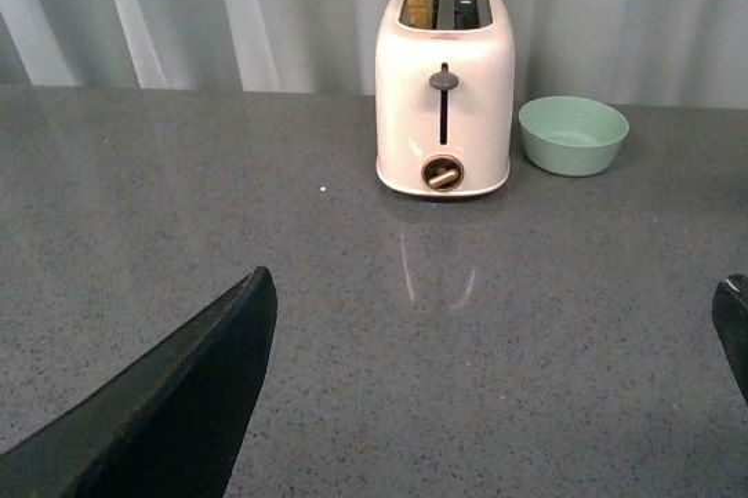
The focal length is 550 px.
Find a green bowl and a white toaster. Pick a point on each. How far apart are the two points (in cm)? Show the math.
Green bowl: at (572, 133), depth ≈ 66.2 cm
White toaster: at (446, 77), depth ≈ 44.7 cm
Gap in the image plane ≈ 15.6 cm
Depth gap = 66.2 − 44.7 = 21.5 cm
Total distance = √(gap in the image plane² + depth gap²) = √(15.6² + 21.5²) = 26.6 cm
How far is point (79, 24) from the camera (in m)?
0.745
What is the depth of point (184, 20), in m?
0.731
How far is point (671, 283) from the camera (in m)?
0.453
